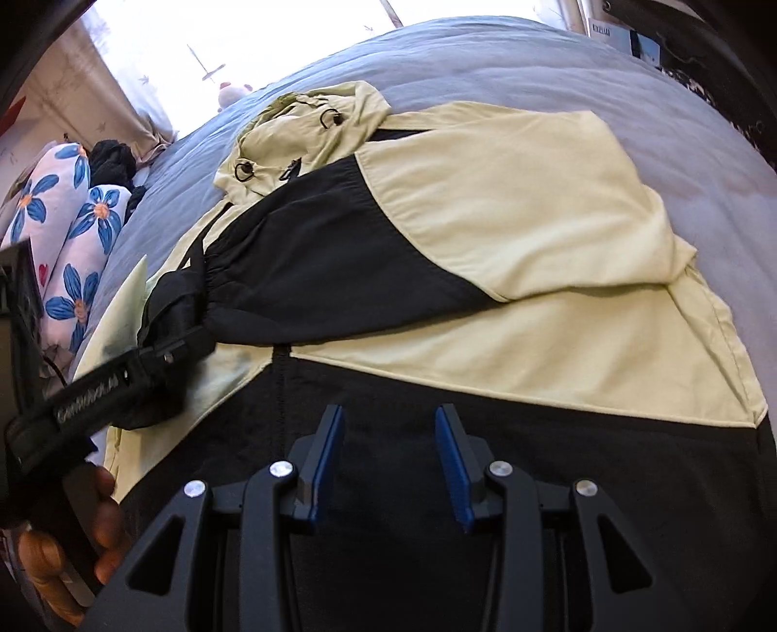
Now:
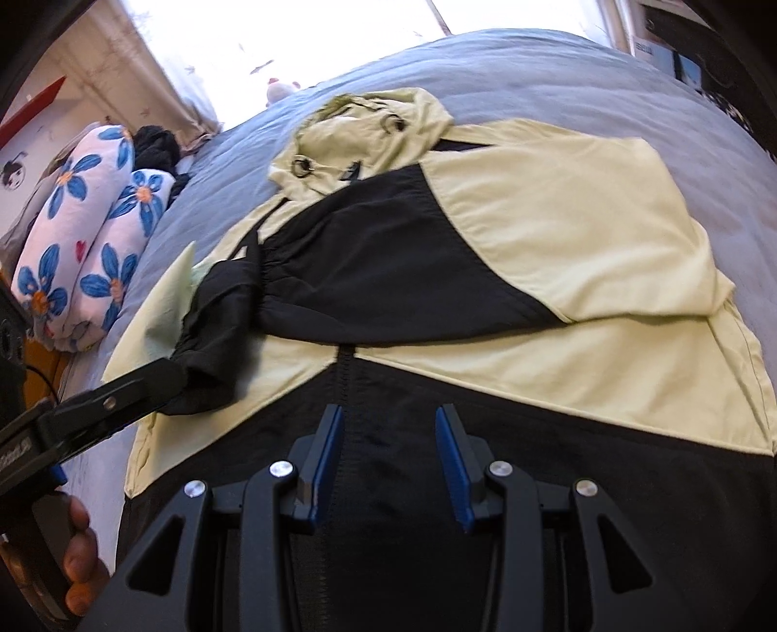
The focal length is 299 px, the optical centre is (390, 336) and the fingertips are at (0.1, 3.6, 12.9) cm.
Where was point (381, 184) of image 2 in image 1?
[317, 180]
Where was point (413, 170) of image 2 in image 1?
[348, 163]
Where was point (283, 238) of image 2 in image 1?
[224, 244]
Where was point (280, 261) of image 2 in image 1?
[222, 267]
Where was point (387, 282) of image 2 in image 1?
[319, 278]
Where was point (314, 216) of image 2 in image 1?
[253, 218]
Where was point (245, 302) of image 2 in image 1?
[190, 311]
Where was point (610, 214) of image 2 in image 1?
[553, 187]
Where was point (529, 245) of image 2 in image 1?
[465, 226]
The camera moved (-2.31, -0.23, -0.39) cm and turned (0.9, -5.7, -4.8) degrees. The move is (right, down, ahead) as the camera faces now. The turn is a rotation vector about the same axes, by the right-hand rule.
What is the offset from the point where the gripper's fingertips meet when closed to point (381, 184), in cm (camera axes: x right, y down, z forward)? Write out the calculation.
Same point in image 1: (317, 180)
Lens distortion: too large to triangulate
Estimated depth ≈ 25.4 cm
Right of the camera ≈ -0.8 cm
Down from the camera ≈ -14.1 cm
From the fingertips = (right, down, depth) − fingertips = (-0.8, -14.1, 25.4) − (0.1, 3.6, 12.9) = (-0.9, -17.7, 12.5) cm
Between the fingers? no
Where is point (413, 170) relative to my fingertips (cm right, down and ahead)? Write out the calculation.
Same point in image 1: (348, 163)
Lens distortion: too large to triangulate
Estimated depth ≈ 24.9 cm
Right of the camera ≈ 2.2 cm
Down from the camera ≈ -15.5 cm
From the fingertips = (right, down, depth) − fingertips = (2.2, -15.5, 24.9) − (0.1, 3.6, 12.9) = (2.1, -19.1, 12.0) cm
Between the fingers? no
